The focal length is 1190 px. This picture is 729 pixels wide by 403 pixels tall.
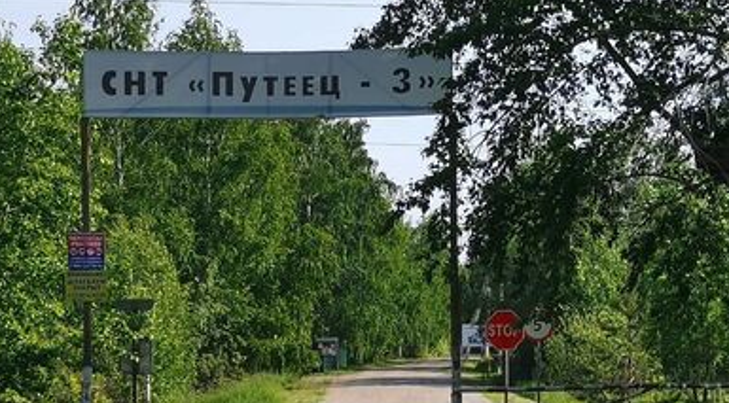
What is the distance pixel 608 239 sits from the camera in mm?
18115

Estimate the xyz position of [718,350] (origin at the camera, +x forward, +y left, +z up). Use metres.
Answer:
(28.45, -8.35, -3.54)

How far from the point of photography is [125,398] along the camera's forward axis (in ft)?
131

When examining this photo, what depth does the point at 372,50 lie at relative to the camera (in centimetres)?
1983

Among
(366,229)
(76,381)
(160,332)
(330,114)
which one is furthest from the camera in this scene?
(366,229)

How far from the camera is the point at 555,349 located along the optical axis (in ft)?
126

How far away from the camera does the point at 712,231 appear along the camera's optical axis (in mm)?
18395

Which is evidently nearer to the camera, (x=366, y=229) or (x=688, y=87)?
(x=688, y=87)

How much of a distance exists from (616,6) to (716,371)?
17.0m

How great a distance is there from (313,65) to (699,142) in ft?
25.2

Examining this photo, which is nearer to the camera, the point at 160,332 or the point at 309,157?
the point at 160,332

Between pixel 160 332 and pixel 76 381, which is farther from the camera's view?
pixel 160 332

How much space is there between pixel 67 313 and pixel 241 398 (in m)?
17.5

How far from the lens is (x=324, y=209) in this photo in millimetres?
74095

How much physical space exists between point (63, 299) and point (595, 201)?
12.1 meters

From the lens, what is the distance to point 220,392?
45403mm

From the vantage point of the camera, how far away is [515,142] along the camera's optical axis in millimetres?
16932

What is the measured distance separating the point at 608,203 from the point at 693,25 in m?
3.35

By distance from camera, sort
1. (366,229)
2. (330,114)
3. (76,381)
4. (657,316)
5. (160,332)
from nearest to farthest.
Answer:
(330,114) < (657,316) < (76,381) < (160,332) < (366,229)

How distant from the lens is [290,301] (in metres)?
63.5

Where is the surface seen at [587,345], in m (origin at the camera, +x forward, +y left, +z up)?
(34.53, -6.42, -4.15)

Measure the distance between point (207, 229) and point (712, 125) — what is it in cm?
4020

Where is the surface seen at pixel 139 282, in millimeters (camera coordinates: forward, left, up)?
(36521, 6970, -2518)
